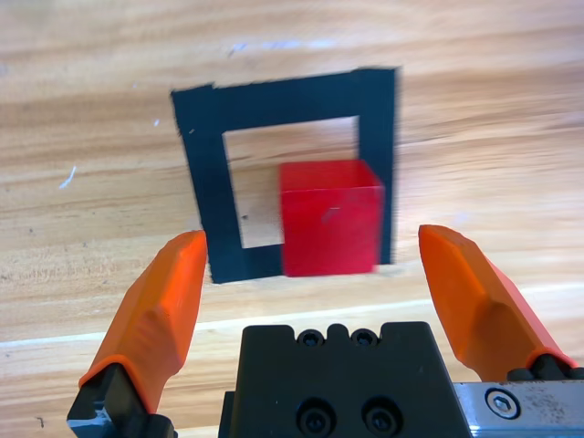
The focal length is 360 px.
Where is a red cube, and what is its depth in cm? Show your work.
Position in the image: (331, 200)
Edges: (282, 219), (381, 216)
Size in pixels = √((381 - 282)² + (219 - 216)²) = 99 px
True size ≈ 4.0 cm
Depth = focal length · true size / size in pixels = 360 · 4.0 / 99 = 14.5 cm
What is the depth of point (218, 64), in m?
0.156
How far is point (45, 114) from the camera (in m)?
0.161
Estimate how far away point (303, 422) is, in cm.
6.1
